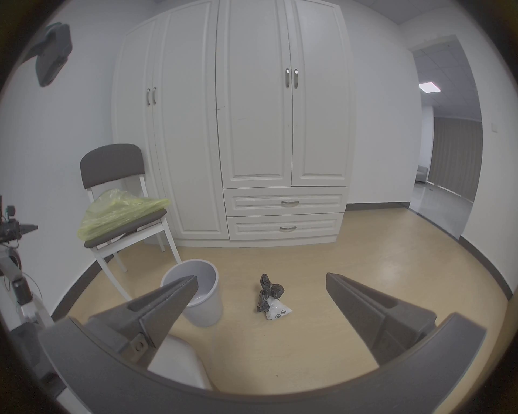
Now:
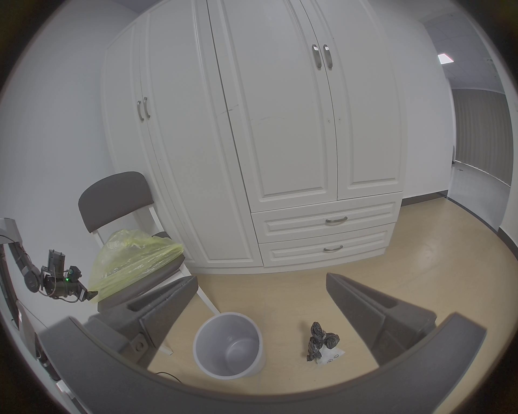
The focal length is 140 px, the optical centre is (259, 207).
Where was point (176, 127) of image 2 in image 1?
[176, 115]
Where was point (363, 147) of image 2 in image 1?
[314, 147]
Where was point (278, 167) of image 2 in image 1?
[247, 155]
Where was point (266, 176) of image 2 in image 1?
[238, 161]
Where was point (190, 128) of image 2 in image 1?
[186, 118]
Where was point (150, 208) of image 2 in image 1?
[141, 177]
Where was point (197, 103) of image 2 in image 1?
[195, 100]
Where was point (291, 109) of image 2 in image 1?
[262, 114]
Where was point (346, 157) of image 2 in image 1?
[299, 153]
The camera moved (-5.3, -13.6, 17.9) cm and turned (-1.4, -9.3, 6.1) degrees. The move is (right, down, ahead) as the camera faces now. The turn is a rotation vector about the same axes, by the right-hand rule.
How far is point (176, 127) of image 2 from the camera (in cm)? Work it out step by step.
Match in image 1: (176, 115)
Lens distortion: too large to triangulate
Depth ≈ 49.4 cm
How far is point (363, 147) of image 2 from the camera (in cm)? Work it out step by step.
Match in image 1: (314, 147)
Lens distortion: too large to triangulate
Depth ≈ 47.0 cm
